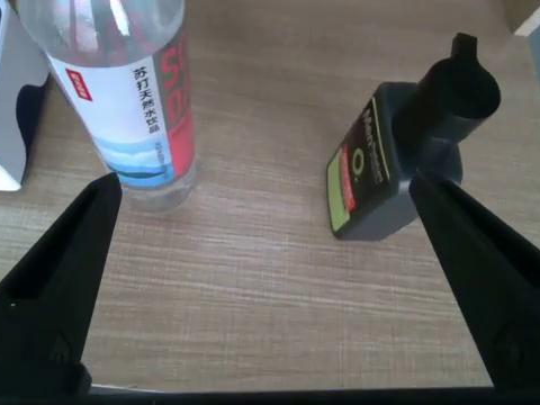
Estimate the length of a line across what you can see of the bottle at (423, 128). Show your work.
Real span ≈ 12.9 cm
Edge pixels: (348, 239), (476, 50)
Apparent span = sqrt((476 - 348)^2 + (239 - 50)^2) = 228 px
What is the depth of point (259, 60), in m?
0.308
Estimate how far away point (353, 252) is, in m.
0.254
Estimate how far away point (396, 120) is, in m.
0.175
